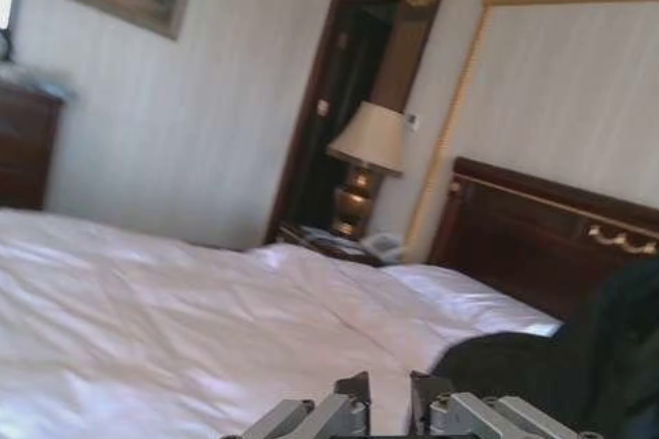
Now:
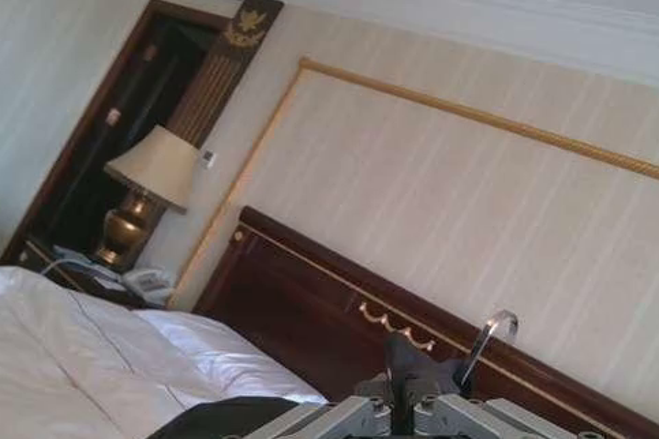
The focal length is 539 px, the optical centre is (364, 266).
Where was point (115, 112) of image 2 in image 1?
[323, 103]
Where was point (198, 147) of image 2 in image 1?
[402, 113]
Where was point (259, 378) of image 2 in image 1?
[500, 313]
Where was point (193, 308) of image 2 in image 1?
[426, 260]
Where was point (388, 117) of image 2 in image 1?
[590, 28]
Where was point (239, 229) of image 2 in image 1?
[455, 180]
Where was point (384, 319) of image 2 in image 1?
[620, 240]
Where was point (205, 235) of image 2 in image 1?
[423, 193]
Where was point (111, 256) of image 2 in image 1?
[346, 228]
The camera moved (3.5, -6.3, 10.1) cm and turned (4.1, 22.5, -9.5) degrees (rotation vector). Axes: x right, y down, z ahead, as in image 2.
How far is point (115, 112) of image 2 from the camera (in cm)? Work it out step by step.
Match in image 1: (323, 103)
Lens distortion: small
Without the rotation = (323, 103) rotated by (-4.1, -22.5, 9.5) degrees = (124, 106)
Parallax in x = 124 - 115 = 9 px, too small to triangulate
Estimated depth ~ 357.6 cm
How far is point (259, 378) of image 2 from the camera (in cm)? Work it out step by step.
Match in image 1: (500, 313)
Lens distortion: small
Without the rotation = (500, 313) rotated by (-4.1, -22.5, 9.5) degrees = (273, 355)
Parallax in y = 355 - 378 = -23 px
Pixels from centre = 355 - 266 = 89 px
Depth = (focal length * move down - pixels from centre * move ahead) / parallax = (539 * (-6.3) - 89 * 10.1) / (-23) = (-3395.7 - 898.9) / (-23) = -4294.6 / (-23) = 186.7 cm
